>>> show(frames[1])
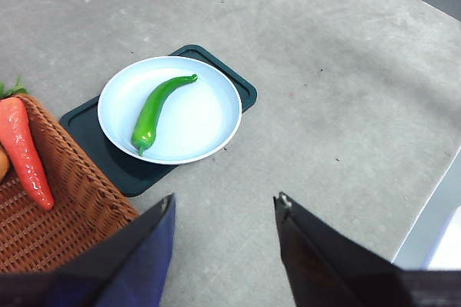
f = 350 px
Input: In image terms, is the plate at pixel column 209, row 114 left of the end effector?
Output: yes
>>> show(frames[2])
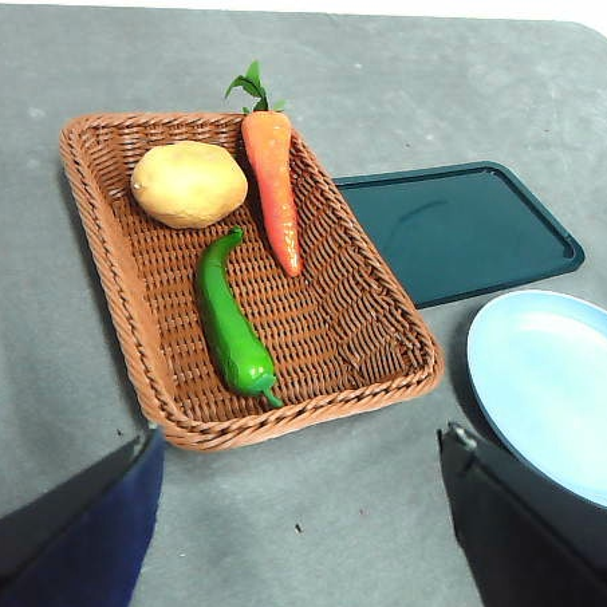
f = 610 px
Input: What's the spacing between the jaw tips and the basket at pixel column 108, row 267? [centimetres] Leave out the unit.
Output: 27.6
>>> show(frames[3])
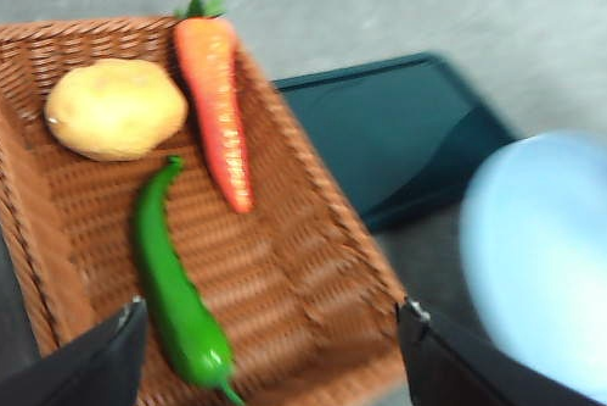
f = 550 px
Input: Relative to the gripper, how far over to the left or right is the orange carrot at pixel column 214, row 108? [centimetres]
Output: left: 4.1
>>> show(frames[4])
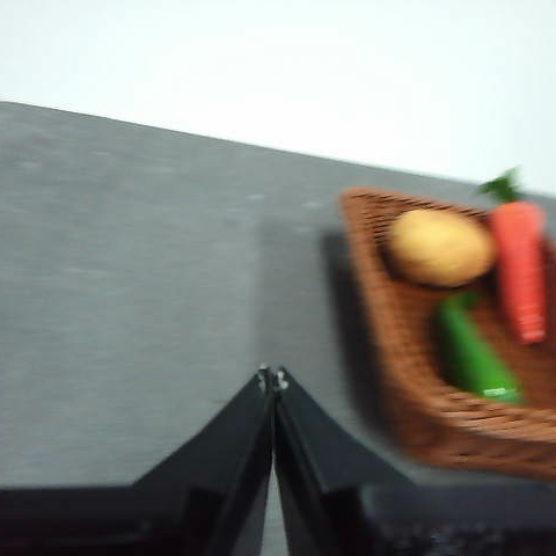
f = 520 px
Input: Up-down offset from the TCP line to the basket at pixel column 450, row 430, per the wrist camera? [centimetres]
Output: down: 9.0
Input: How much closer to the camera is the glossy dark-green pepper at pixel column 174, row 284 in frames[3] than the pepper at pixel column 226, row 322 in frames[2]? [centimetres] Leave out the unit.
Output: 8.4
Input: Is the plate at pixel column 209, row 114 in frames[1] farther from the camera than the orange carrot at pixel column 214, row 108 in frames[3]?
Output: yes
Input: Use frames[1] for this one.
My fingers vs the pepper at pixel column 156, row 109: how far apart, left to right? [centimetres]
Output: left: 9.8
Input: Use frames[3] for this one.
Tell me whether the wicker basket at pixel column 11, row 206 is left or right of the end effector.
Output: left
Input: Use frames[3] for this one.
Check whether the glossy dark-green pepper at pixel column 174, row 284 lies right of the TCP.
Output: no
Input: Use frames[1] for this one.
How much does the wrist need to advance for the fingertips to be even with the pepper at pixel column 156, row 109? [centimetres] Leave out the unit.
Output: 35.5
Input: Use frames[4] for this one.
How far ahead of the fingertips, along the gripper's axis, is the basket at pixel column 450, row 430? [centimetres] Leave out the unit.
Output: 10.3
